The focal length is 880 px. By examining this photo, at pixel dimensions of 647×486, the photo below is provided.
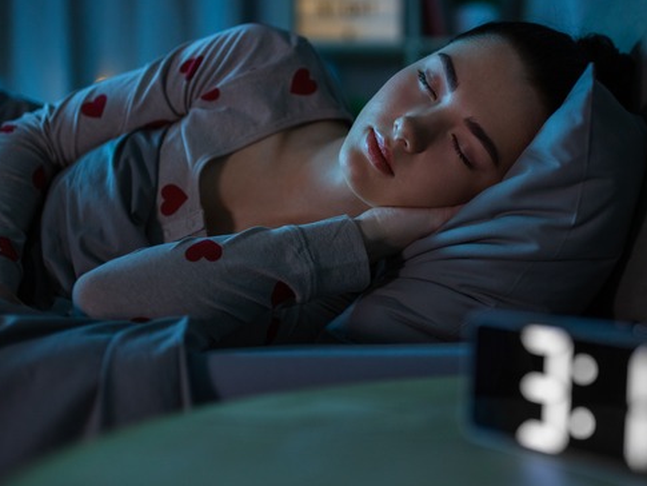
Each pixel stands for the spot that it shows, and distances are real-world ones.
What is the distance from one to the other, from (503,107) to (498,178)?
9cm

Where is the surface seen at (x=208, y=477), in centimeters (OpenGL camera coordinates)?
(-5, -11, -42)

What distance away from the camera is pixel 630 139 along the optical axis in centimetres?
99

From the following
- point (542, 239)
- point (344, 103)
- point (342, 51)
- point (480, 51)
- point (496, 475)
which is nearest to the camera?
point (496, 475)

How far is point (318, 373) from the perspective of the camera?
29.1 inches

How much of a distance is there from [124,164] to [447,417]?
0.86 m

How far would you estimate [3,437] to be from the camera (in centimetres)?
69

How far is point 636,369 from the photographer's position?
423 millimetres

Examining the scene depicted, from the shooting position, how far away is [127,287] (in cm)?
95

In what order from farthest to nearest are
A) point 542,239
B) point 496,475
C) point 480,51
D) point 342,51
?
point 342,51
point 480,51
point 542,239
point 496,475

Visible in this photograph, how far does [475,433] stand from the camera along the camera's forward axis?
48cm

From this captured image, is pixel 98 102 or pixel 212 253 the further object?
pixel 98 102

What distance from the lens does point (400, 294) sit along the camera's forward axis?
99 centimetres

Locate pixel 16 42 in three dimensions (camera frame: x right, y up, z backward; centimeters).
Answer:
(-107, 70, -317)

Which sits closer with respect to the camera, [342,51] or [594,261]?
[594,261]

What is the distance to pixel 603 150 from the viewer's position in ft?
3.13

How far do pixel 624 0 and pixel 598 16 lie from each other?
10 centimetres

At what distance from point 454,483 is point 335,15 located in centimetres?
278

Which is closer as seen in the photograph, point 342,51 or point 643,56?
point 643,56

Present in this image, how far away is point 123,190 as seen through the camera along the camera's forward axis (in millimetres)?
1231

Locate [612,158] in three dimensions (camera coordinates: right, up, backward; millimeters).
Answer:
(319, 93, -957)

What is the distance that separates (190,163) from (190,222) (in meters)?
0.10

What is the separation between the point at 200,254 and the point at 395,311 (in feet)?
0.73
